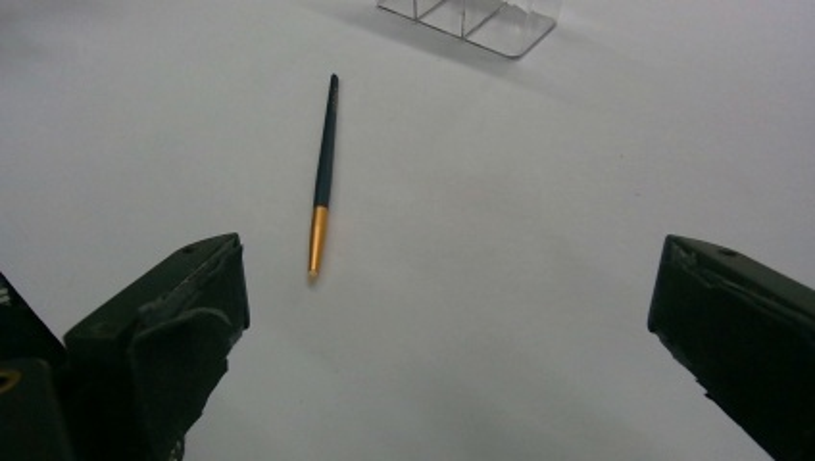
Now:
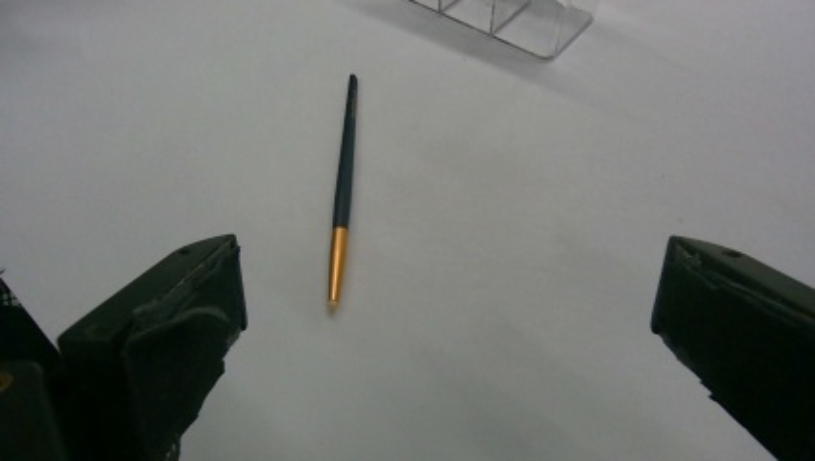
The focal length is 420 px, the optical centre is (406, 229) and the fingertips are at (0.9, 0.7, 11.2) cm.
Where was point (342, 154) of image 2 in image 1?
[323, 145]
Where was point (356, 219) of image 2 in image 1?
[337, 205]
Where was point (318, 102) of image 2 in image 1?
[301, 100]
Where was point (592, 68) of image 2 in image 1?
[556, 65]
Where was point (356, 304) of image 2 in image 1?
[339, 295]
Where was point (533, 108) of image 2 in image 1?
[502, 101]
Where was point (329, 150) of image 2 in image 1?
[311, 142]
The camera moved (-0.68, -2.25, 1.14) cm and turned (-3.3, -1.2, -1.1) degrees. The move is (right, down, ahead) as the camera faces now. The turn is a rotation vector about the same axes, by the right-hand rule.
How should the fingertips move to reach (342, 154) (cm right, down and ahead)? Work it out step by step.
Match in image 1: (323, 145)
Lens distortion: small
Corrected for the turn = (323, 145) rotated by (3.3, 1.2, 1.1) degrees = (333, 118)
Disparity in y = 118 − 154 = -36 px
Pixels from centre = 118 − 229 = -111 px
Depth = (focal length × move down − pixels from centre × move ahead) / disparity = (420 × (-2.25) − (-111) × 1.14) / (-36) = (-945 − (-126.54)) / (-36) = -818.46 / (-36) = 22.7 cm
Right of the camera = (x − centre x) × depth / focal length = (342 − 406) × 22.7 / 420 = -3.5 cm
Down from the camera = (y − centre y) × depth / focal length = (154 − 229) × 22.7 / 420 = -4.1 cm
From the fingertips = (right, down, depth) − fingertips = (-3.5, -4.1, 22.7) − (0.9, 0.7, 11.2) = (-4.4, -4.8, 11.5) cm
If I closed now, would that point be between the fingertips? no
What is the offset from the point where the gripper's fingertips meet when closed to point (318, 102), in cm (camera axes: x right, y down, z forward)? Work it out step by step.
Match in image 1: (301, 100)
Lens distortion: small
Corrected for the turn = (301, 100) rotated by (3.3, 1.2, 1.1) degrees = (311, 72)
Disparity in y = 72 − 102 = -30 px
Pixels from centre = 72 − 229 = -157 px
Depth = (focal length × move down − pixels from centre × move ahead) / disparity = (420 × (-2.25) − (-157) × 1.14) / (-30) = (-945 − (-178.98)) / (-30) = -766.02 / (-30) = 25.5 cm
Right of the camera = (x − centre x) × depth / focal length = (318 − 406) × 25.5 / 420 = -5.3 cm
Down from the camera = (y − centre y) × depth / focal length = (102 − 229) × 25.5 / 420 = -7.7 cm
From the fingertips = (right, down, depth) − fingertips = (-5.3, -7.7, 25.5) − (0.9, 0.7, 11.2) = (-6.2, -8.4, 14.3) cm
If I closed now, would that point be between the fingertips? no
